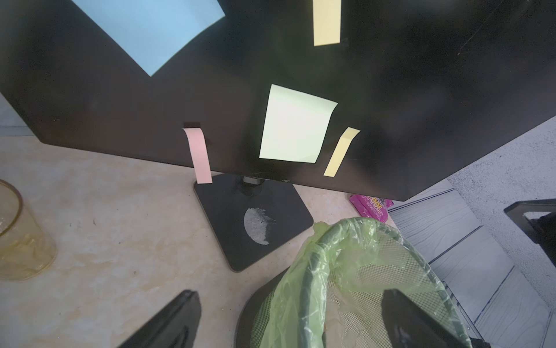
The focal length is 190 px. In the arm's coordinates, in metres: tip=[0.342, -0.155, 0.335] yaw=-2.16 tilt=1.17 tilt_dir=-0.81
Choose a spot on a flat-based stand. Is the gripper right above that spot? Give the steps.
Flat-based stand: at (257, 213)
Spot straight below the gripper: (194, 324)
Offset right in the image ≈ 0.088 m
Offset up in the image ≈ 0.202 m
Image right, in the arm's axes = (cos(yaw), sin(yaw)) = (cos(-2.16), sin(-2.16)) = (-0.556, -0.831)
Image up, in the arm's axes = (-sin(yaw), cos(yaw)) = (0.831, -0.556)
Move = offset right × image right + offset up × image up = 0.088 × (-0.556, -0.831) + 0.202 × (0.831, -0.556) = (0.119, -0.185) m
Target = tip + move = (0.342, -0.155) + (0.119, -0.185) = (0.461, -0.340) m
Distance to move = √(0.119² + (-0.185)²) = 0.220 m
Lined up (within 0.02 m)? 0.220 ≥ 0.02, so no
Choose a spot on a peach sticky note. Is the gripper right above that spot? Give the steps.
Peach sticky note: at (195, 138)
Spot straight below the gripper: (194, 324)
Offset right in the image ≈ -0.068 m
Offset up in the image ≈ 0.159 m
Image right, in the arm's axes = (cos(yaw), sin(yaw)) = (cos(-2.16), sin(-2.16)) = (-0.556, -0.831)
Image up, in the arm's axes = (-sin(yaw), cos(yaw)) = (0.831, -0.556)
Move = offset right × image right + offset up × image up = -0.068 × (-0.556, -0.831) + 0.159 × (0.831, -0.556) = (0.170, -0.032) m
Target = tip + move = (0.342, -0.155) + (0.170, -0.032) = (0.512, -0.187) m
Distance to move = √(0.170² + (-0.032)²) = 0.173 m
Lined up (within 0.02 m)? 0.173 ≥ 0.02, so no
